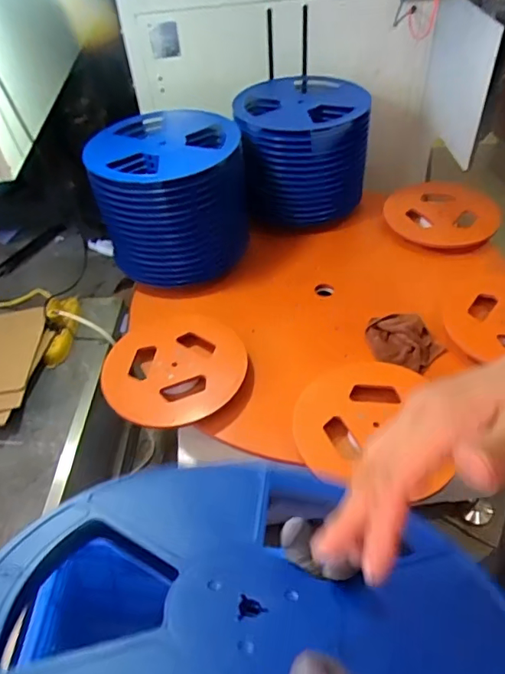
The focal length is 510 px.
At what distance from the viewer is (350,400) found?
2.919ft

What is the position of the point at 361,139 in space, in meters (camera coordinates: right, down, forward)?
(0.255, -0.461, 1.186)

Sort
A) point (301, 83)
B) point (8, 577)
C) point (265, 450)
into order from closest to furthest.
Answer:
point (8, 577), point (265, 450), point (301, 83)

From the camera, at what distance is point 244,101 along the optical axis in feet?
4.181

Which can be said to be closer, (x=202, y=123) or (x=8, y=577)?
(x=8, y=577)

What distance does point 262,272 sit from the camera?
1.279 m

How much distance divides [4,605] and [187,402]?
0.633 m

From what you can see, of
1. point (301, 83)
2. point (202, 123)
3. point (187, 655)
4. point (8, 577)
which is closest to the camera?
point (187, 655)

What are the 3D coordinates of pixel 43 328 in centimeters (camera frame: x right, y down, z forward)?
(-45.9, -1.9, 111.2)

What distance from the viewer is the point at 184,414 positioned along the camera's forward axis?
0.900 metres

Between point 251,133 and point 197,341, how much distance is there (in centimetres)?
49.7

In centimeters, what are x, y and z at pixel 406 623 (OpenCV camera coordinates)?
(8.9, 16.6, 29.4)

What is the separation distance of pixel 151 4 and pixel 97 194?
23.41 inches

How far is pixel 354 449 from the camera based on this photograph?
2.743 ft

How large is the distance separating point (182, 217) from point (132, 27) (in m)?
0.623

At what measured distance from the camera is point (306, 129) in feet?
3.690

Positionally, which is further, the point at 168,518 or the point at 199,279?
the point at 199,279

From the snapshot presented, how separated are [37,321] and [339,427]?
717 millimetres

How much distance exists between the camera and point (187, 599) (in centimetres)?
30.2

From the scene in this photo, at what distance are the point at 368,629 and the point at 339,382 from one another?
653mm

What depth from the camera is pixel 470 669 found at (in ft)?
0.865

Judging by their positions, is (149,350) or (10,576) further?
(149,350)

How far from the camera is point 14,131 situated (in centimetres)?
94.5
